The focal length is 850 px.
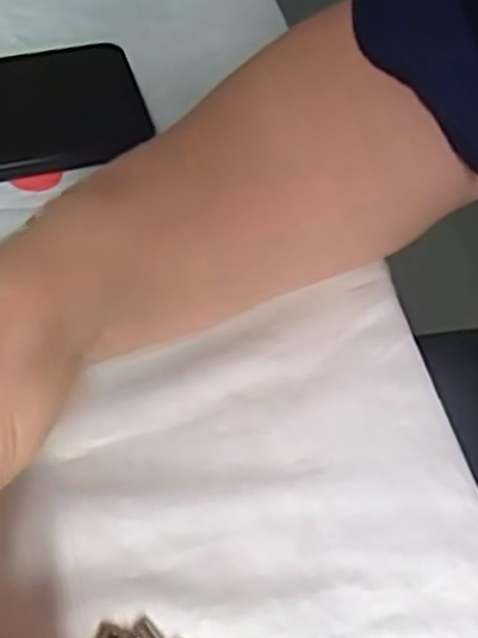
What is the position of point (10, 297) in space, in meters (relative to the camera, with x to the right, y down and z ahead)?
(-0.058, -0.006, 0.213)

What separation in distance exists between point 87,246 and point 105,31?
9.59 inches

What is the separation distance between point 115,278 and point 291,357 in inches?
3.82

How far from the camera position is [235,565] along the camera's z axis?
265 mm

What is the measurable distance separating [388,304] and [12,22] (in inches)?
10.35

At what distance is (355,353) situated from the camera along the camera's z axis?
0.31m

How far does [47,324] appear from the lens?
0.21m

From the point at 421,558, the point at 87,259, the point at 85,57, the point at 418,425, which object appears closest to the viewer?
the point at 87,259

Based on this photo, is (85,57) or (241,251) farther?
(85,57)

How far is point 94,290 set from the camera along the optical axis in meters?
0.23

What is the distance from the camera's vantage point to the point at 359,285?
1.097 feet

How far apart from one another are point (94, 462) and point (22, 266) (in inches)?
3.50

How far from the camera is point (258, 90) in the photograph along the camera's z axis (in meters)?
0.30

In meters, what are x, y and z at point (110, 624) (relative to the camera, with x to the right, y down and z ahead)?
(-0.038, 0.090, 0.252)

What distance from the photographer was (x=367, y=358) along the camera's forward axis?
31.3cm

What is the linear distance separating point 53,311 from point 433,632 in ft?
0.47

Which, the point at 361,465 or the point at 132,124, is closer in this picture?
the point at 361,465

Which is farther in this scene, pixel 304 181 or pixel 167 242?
pixel 304 181

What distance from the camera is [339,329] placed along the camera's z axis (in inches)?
12.59

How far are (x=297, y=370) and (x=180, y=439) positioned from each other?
50 millimetres

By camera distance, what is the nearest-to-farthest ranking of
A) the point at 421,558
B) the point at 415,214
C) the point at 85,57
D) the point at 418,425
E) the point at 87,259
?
1. the point at 87,259
2. the point at 421,558
3. the point at 418,425
4. the point at 415,214
5. the point at 85,57

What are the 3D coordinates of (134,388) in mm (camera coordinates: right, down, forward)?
(-38, 24, 301)

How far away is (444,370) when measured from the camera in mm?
495
